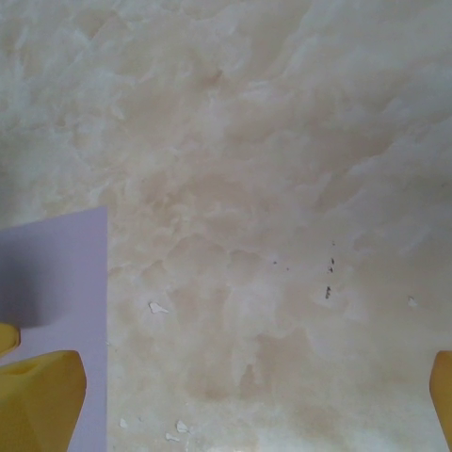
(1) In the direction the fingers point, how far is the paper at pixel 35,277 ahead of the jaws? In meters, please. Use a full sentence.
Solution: Ignoring sideways offset, the paper at pixel 35,277 is ahead of the fingertips along the gripper's pointing direction by 0.18 m.
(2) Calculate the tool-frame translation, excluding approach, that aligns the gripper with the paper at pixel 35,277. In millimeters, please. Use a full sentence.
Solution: To center the paper at pixel 35,277 on the tool axis, the gripper moves 180 mm left and 92 mm down.
